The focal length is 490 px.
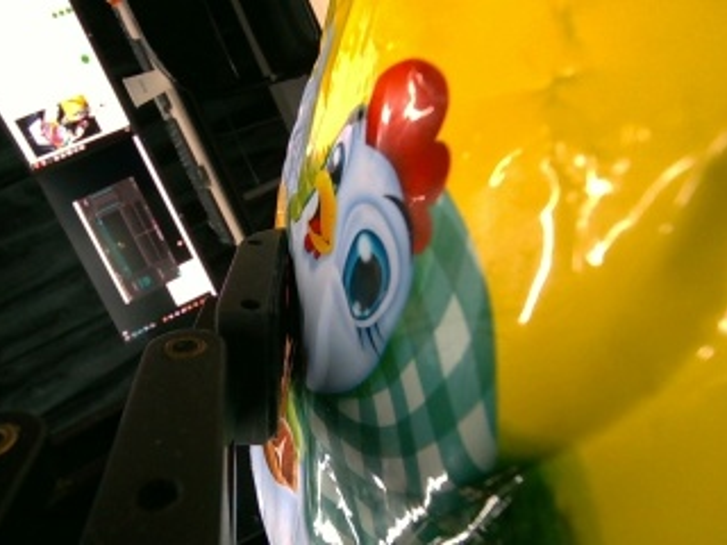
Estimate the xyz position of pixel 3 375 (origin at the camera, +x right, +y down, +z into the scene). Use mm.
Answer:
(-1415, 407, 1813)

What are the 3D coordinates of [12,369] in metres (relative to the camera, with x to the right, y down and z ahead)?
(-1.384, 0.381, 1.824)

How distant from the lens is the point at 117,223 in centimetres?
159.4

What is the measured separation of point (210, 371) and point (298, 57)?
51.44 inches

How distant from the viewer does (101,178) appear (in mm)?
1568

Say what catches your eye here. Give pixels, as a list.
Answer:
- pouch [544, 262]

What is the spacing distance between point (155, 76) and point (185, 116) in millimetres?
128

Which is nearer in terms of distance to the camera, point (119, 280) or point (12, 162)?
point (119, 280)

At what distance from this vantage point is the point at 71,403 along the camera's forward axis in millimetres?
1918

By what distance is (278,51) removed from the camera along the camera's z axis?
4.278ft

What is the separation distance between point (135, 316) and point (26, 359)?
2.047ft

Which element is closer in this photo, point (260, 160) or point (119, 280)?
point (119, 280)

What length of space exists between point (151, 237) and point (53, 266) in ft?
1.835

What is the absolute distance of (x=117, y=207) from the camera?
1.590 m

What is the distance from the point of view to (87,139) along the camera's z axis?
1533mm

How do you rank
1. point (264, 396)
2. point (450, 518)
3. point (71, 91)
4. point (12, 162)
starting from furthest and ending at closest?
point (12, 162), point (71, 91), point (264, 396), point (450, 518)

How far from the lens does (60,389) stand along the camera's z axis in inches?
74.68

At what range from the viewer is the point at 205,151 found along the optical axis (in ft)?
4.038
